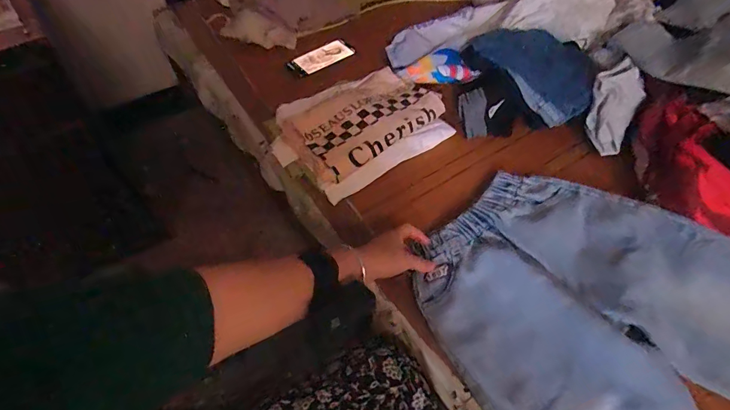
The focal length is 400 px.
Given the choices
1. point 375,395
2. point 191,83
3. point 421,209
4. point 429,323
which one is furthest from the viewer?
point 191,83

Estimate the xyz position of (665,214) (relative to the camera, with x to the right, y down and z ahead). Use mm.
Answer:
(447, 14, 599)

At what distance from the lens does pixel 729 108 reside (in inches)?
23.57

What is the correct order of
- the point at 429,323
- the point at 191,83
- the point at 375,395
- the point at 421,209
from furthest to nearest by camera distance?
the point at 191,83 > the point at 421,209 > the point at 429,323 > the point at 375,395

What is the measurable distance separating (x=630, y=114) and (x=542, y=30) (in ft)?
0.843

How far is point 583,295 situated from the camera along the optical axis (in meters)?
0.546

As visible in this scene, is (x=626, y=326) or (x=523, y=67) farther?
(x=523, y=67)

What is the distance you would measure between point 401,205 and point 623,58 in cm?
46.4

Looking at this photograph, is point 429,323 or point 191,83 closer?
point 429,323

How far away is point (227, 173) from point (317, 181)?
361 mm

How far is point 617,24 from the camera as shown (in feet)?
2.604

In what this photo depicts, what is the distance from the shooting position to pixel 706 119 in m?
0.620

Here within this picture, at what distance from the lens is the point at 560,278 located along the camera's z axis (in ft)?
1.853

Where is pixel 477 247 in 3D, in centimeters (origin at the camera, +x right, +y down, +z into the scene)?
(16.7, 6.3, 59.6)

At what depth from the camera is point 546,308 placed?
21.17 inches

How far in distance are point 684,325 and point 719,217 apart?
18.0 cm

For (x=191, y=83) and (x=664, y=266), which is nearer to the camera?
(x=664, y=266)

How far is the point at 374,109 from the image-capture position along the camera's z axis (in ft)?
2.455

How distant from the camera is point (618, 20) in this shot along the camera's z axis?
794 millimetres

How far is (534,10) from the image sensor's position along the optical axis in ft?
2.720

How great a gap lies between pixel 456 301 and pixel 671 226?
0.340 m

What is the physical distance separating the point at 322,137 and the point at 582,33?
56.4 centimetres

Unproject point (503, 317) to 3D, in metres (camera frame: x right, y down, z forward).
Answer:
(0.184, 0.149, 0.532)
